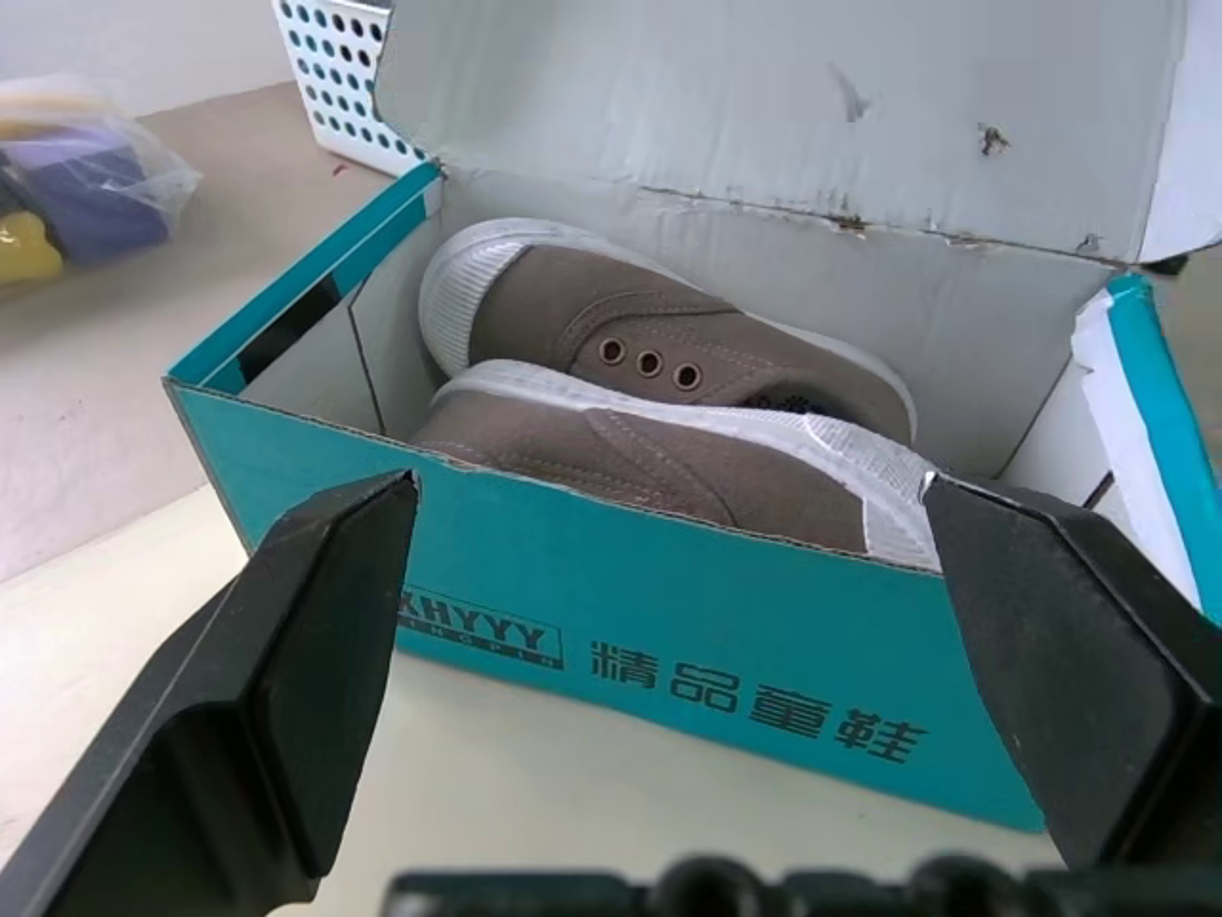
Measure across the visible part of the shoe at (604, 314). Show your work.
True size ≈ 14.2 cm
Edge pixels: (423, 288), (865, 353)
Size in the image = √((865 − 423)² + (353 − 288)²) = 447 px
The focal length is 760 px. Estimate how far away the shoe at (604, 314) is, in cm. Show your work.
Depth = focal length × true size / size in the image = 760 × 14.2 / 447 = 24.1 cm
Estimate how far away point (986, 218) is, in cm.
21.0
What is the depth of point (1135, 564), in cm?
7.1
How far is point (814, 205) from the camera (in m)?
0.224
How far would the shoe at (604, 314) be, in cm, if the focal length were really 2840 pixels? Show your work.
Depth = focal length × true size / size in the image = 2840 × 14.2 / 447 = 90.2 cm
